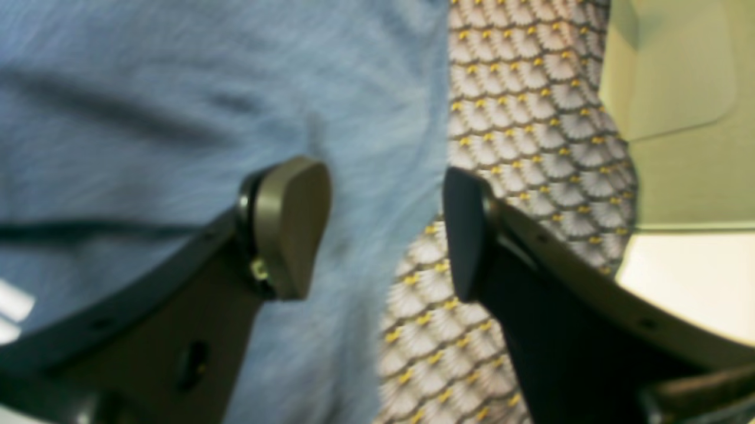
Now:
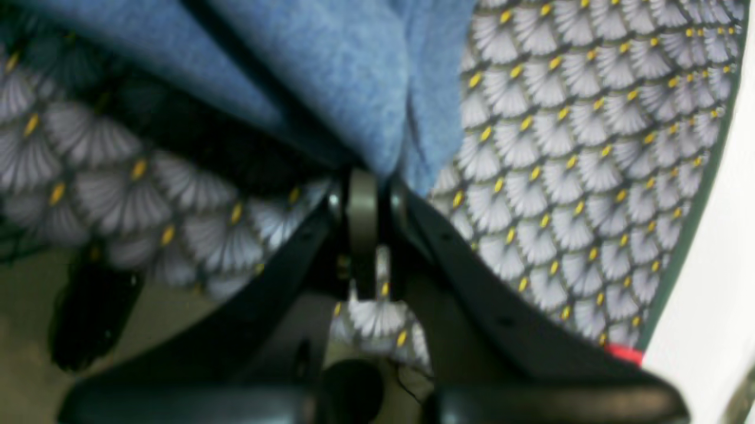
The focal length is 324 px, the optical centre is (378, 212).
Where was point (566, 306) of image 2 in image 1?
out of view
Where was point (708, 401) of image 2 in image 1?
out of view
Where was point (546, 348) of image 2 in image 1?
on the gripper
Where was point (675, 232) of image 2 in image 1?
out of view
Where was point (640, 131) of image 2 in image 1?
out of view
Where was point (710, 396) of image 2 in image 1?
out of view
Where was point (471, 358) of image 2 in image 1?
on the gripper
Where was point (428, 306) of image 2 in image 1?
on the gripper
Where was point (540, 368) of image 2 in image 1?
on the gripper
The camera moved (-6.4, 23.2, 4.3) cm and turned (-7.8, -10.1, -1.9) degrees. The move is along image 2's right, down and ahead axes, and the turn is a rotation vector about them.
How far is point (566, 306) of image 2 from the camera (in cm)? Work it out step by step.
Match in image 1: out of view, so can't triangulate
Estimated depth: about 19.4 cm
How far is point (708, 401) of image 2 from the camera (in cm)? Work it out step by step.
Match in image 1: out of view, so can't triangulate
Estimated depth: about 24.0 cm
